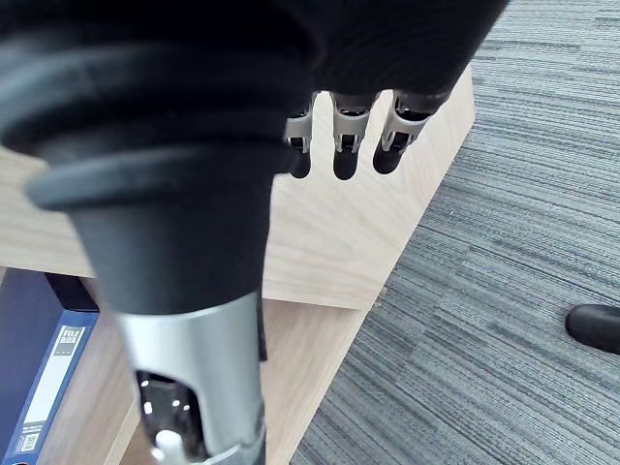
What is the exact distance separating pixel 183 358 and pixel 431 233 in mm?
623

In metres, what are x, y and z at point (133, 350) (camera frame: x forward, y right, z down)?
(0.065, -0.038, 0.024)

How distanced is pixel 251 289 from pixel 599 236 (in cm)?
64.0

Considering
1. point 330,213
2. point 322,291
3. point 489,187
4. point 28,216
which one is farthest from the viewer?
point 489,187

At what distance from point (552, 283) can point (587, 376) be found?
5.82 inches

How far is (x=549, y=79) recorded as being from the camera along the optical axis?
1.805 ft

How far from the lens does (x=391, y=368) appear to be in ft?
1.93

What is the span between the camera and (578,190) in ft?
1.62

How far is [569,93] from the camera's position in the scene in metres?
0.53

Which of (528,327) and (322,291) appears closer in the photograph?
(322,291)

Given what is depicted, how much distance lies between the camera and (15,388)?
325 millimetres

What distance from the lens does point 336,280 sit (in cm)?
43.8

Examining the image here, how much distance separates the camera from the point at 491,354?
0.51m

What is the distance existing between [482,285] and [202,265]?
23.68 inches

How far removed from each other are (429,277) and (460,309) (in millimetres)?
81

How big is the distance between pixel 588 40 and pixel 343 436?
91.4 centimetres

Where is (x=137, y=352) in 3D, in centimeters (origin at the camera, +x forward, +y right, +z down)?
(6.4, -3.6, 2.4)

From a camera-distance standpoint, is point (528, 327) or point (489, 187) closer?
point (528, 327)

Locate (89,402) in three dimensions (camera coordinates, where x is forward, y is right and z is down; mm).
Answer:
(349, -255, 193)

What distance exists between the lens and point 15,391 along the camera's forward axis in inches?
12.75

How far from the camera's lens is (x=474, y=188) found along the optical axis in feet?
1.92

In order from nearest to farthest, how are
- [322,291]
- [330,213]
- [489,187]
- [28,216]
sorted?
[28,216], [330,213], [322,291], [489,187]

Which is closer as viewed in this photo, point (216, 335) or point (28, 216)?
point (216, 335)
